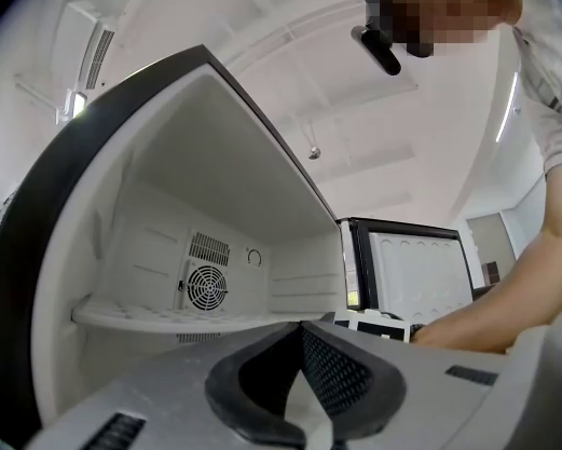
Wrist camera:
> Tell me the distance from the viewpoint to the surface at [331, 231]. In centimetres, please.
About 36.2 centimetres from the camera.
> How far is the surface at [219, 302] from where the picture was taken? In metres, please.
About 0.284 metres from the camera.
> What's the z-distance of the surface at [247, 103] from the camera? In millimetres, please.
Looks like 151 millimetres.
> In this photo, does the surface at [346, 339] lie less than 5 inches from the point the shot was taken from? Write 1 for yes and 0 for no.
1
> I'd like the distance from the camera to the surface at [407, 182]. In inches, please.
About 111.5 inches.
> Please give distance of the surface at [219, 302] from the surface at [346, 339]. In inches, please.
Best guess: 10.9 inches.
